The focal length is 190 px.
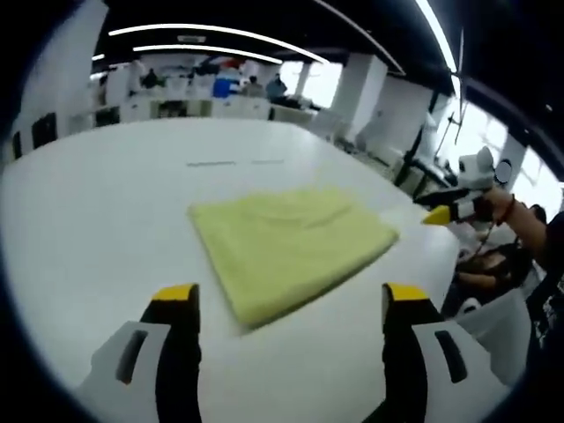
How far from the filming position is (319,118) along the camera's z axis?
95.69 inches

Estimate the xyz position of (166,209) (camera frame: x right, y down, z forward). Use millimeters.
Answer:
(-209, 3, 272)

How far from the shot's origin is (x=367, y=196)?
52.3cm

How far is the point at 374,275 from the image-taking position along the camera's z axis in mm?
272

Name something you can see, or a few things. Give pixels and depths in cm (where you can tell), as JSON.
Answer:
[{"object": "white table", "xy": [97, 211]}, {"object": "folded yellow garment", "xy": [286, 247], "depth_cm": 27.9}]

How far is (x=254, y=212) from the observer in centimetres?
32.6

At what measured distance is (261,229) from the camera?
0.973 ft

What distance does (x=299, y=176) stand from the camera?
1.660ft

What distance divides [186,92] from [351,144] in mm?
2966

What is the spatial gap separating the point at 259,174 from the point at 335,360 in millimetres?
417

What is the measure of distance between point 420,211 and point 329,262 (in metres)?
0.515

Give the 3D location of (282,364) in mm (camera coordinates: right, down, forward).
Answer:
(-7, 158, 140)

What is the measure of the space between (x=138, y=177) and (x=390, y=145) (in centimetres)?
488.5

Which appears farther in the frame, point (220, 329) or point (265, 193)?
point (265, 193)

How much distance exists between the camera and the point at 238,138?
65.4 centimetres

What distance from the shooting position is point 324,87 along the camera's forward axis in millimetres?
4496

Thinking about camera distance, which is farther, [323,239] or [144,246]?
[323,239]

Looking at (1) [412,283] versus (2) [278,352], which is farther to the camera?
(1) [412,283]
